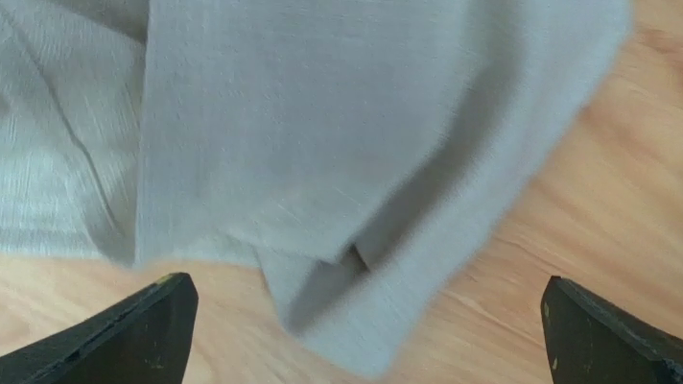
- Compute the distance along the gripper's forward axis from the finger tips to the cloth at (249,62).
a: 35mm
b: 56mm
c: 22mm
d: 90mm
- d: 90mm
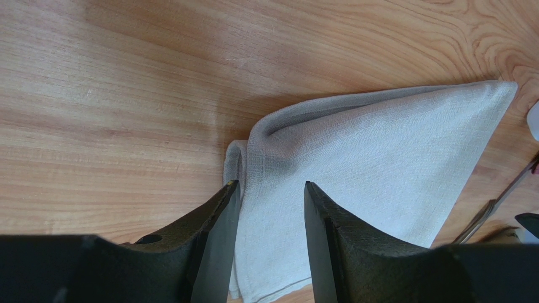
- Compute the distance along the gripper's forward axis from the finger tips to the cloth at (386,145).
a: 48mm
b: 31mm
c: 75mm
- c: 75mm
